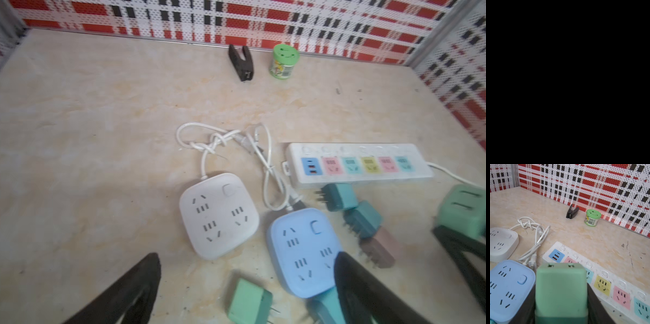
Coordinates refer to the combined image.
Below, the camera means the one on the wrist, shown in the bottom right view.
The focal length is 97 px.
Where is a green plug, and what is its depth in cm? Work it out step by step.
Position in the image: (560, 290)
Edges: (535, 293), (587, 293)
Span in pixels = 587 - 535 = 52 px
Physical span ≈ 3.9 cm
Distance = focal length × physical span / span in pixels = 97 × 3.9 / 52 = 7.3 cm
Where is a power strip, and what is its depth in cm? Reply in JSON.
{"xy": [618, 294], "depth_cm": 21.2}
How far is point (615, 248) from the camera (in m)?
0.374
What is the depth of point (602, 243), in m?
0.382
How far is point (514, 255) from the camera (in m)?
0.278
